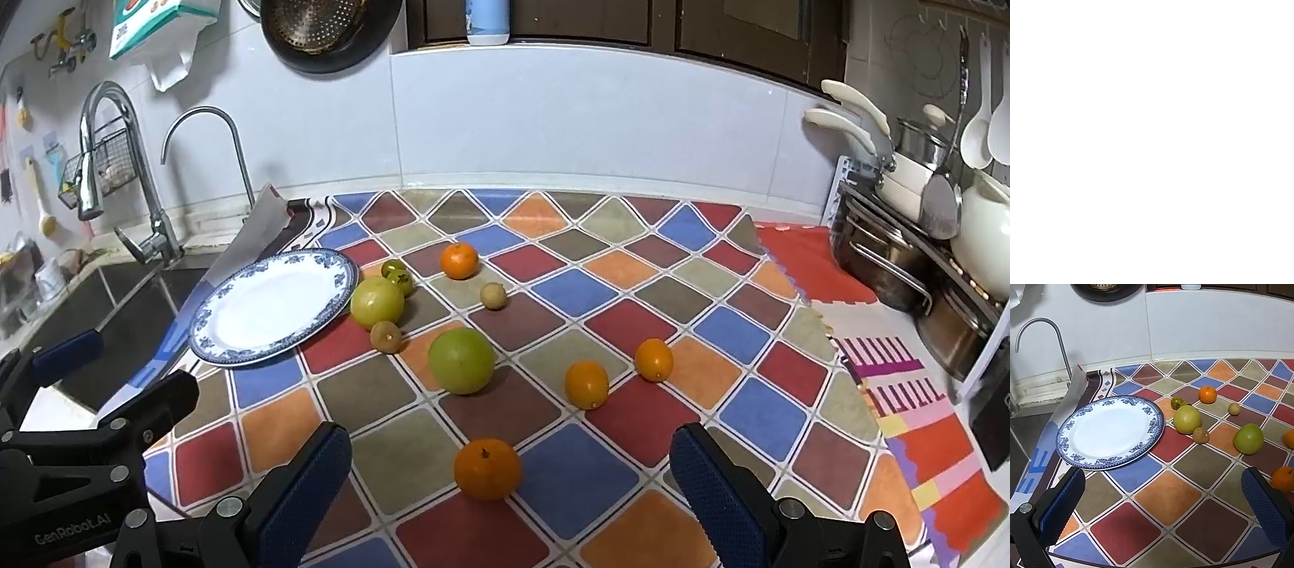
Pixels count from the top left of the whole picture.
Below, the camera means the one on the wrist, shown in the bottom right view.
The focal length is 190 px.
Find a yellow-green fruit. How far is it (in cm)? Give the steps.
Position in the image: (1187, 419)
Endpoints: (1177, 429), (1197, 409)
Span in the image = sqrt((1197 - 1177)**2 + (429 - 409)**2) = 28 px
Physical span ~ 4.9 cm
Distance from the camera = focal length * physical span / span in the image = 190 * 4.9 / 28 = 33.3 cm
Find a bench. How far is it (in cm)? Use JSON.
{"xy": [1189, 491], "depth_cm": 24.6}
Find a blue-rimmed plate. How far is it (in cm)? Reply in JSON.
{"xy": [1110, 432], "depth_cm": 35.9}
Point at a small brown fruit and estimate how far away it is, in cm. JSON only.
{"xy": [1200, 435], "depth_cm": 30.9}
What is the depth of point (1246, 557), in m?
0.156
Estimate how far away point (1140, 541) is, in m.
0.189
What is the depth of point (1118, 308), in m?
0.452
